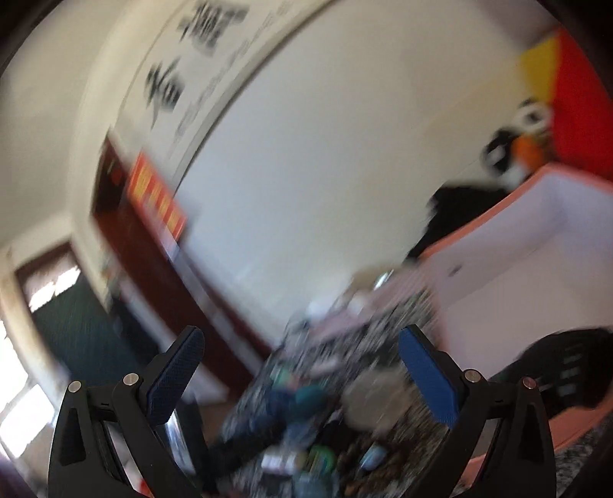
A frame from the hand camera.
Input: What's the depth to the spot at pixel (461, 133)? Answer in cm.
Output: Around 46.8 cm.
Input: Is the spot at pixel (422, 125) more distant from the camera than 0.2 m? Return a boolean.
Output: True
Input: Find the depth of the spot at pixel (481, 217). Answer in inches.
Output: It's roughly 11.2 in from the lens.
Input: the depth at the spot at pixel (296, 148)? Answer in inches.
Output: Depth: 26.5 in.
